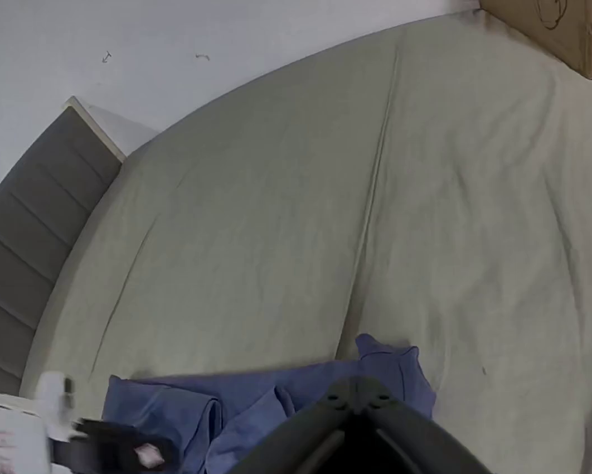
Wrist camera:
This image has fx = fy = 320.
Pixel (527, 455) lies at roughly 6.1 inches from the camera.
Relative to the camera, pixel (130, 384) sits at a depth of 15.3 inches.
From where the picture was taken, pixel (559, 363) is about 7.2 inches away.
